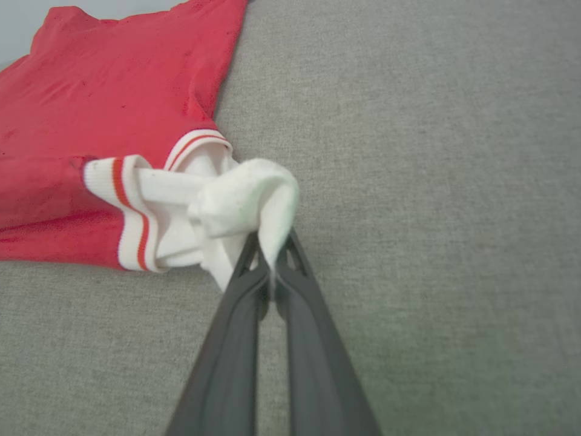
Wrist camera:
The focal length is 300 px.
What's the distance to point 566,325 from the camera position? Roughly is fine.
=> 121 mm.
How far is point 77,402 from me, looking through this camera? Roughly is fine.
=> 134 mm.
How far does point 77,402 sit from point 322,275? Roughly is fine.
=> 135 mm.
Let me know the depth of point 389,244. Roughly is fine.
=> 145 mm.
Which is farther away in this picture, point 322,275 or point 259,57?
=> Point 259,57.
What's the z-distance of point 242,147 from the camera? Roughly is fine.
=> 186 mm.
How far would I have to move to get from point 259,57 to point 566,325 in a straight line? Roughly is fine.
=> 249 mm.
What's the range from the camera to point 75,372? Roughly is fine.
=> 140 mm.
